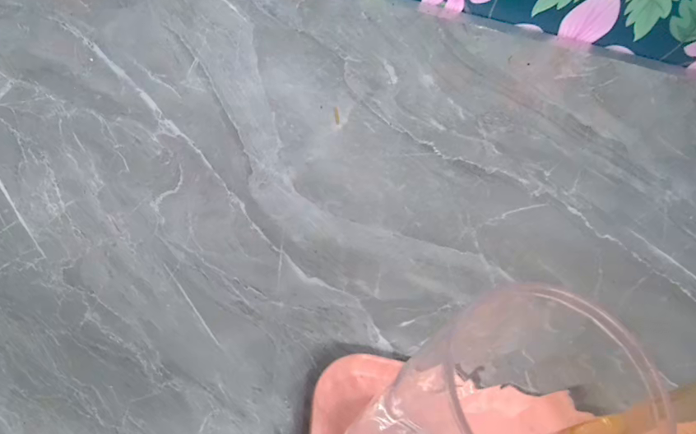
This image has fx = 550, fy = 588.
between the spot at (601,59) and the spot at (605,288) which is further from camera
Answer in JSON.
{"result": "spot at (601,59)"}

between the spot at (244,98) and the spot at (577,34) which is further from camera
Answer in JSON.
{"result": "spot at (577,34)"}

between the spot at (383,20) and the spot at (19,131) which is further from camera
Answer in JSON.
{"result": "spot at (383,20)"}

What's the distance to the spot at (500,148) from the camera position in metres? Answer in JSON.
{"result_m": 0.504}

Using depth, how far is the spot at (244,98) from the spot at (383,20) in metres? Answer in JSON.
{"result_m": 0.161}

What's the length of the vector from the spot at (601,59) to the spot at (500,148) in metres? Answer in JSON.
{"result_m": 0.158}

